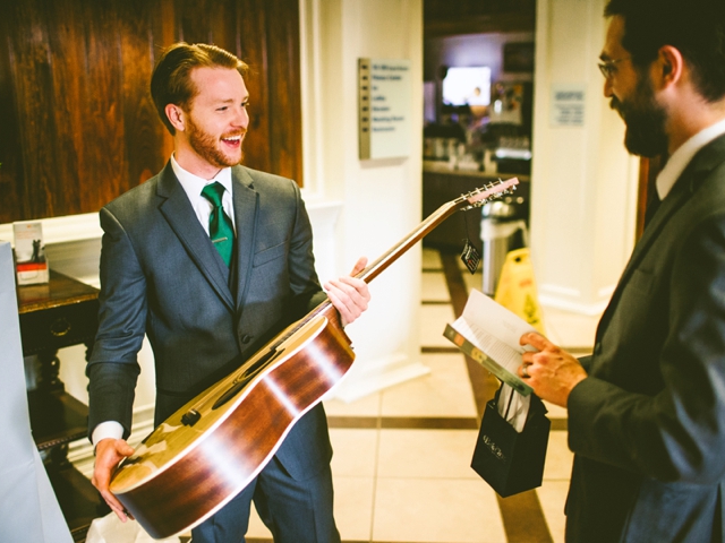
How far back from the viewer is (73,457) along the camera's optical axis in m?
2.81

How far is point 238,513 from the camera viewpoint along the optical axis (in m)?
1.52

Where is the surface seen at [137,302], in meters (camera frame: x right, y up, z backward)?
(-0.52, -0.07, -1.49)

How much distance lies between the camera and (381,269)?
1481 millimetres

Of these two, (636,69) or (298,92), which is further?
(298,92)

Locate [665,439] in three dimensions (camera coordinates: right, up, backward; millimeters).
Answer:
(434, -241, -926)

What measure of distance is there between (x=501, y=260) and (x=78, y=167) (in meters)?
3.79

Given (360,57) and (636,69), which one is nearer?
(636,69)

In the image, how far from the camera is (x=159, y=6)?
2.88 metres

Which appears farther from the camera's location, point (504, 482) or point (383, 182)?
point (383, 182)

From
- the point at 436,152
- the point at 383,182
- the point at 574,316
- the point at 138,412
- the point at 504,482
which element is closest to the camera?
the point at 504,482

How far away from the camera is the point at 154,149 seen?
2.93 m

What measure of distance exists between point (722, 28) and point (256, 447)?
1.06 meters

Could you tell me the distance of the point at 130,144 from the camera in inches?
113

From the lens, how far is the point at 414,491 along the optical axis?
2.77 m

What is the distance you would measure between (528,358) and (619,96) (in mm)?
490

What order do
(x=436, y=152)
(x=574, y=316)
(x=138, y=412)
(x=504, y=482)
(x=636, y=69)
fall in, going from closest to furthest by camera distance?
1. (x=636, y=69)
2. (x=504, y=482)
3. (x=138, y=412)
4. (x=574, y=316)
5. (x=436, y=152)

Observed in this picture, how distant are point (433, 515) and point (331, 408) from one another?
109 cm

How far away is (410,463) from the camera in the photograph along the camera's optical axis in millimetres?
2998

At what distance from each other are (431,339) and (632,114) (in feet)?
11.8

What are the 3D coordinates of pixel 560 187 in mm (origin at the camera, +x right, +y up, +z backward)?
(1562, 667, -5104)

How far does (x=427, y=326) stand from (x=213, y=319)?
3485mm

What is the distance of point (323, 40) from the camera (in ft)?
11.0
